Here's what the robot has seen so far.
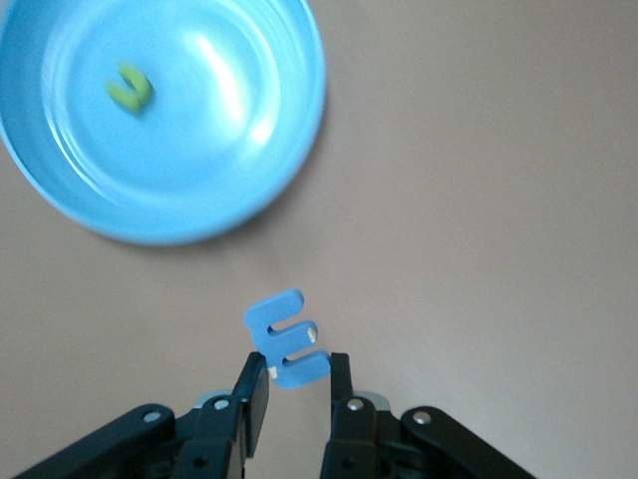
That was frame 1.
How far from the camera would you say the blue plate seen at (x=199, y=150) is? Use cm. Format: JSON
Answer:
{"answer_cm": 25.1}
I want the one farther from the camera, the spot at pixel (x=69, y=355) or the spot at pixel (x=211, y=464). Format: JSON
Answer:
{"answer": "spot at pixel (x=69, y=355)"}
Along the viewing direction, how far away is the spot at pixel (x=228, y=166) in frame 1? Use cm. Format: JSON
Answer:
{"answer_cm": 25.1}
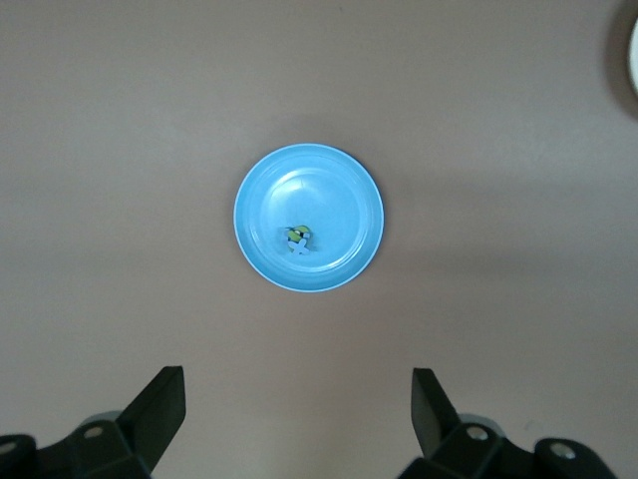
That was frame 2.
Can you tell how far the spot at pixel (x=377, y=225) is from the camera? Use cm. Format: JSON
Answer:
{"answer_cm": 51.8}
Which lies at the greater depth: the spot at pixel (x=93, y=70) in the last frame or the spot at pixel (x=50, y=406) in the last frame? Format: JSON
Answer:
{"answer": "spot at pixel (x=50, y=406) in the last frame"}
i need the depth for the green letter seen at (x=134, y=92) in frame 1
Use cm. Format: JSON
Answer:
{"answer_cm": 24.8}
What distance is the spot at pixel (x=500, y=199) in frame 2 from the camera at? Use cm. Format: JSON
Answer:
{"answer_cm": 52.7}
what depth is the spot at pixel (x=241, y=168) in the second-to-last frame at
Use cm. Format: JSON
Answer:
{"answer_cm": 25.0}
